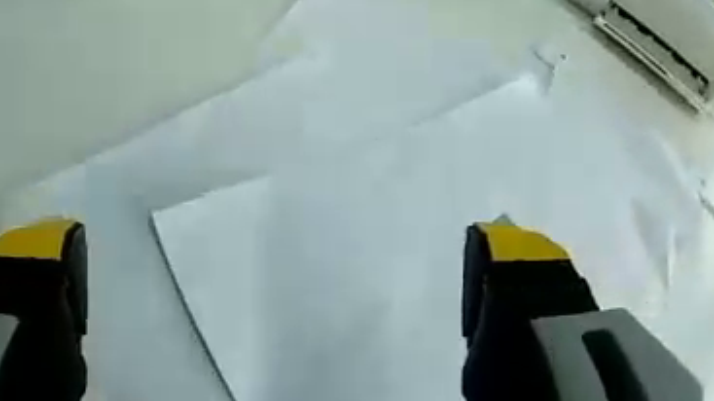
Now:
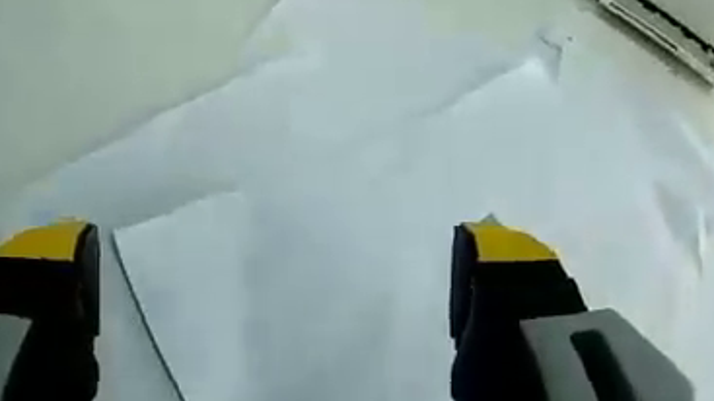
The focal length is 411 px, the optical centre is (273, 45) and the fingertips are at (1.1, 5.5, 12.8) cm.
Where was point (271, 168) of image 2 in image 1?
[286, 164]
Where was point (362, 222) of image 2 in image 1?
[368, 220]
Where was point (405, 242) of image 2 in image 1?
[405, 243]
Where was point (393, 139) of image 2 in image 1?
[396, 143]
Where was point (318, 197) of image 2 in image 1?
[328, 193]
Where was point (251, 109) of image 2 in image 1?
[265, 108]
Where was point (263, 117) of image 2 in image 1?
[277, 116]
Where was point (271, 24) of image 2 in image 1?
[286, 26]
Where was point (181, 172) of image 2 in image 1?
[201, 166]
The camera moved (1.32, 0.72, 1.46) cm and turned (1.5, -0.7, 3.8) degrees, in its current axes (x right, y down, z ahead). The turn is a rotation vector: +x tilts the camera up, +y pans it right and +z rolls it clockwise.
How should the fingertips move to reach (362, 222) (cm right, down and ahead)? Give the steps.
In image 1: (368, 220)
Lens distortion: too large to triangulate
Depth by eye ≈ 14.9 cm
Right of the camera ≈ 3.5 cm
Down from the camera ≈ 7.0 cm
From the fingertips = (right, down, depth) - fingertips = (3.5, 7.0, 14.9) - (1.1, 5.5, 12.8) = (2.4, 1.5, 2.1) cm
Between the fingers? no
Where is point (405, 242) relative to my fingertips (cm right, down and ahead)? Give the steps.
In image 1: (405, 243)
Lens distortion: too large to triangulate
Depth by eye ≈ 14.2 cm
Right of the camera ≈ 5.2 cm
Down from the camera ≈ 7.7 cm
From the fingertips = (right, down, depth) - fingertips = (5.2, 7.7, 14.2) - (1.1, 5.5, 12.8) = (4.1, 2.2, 1.4) cm
Between the fingers? no
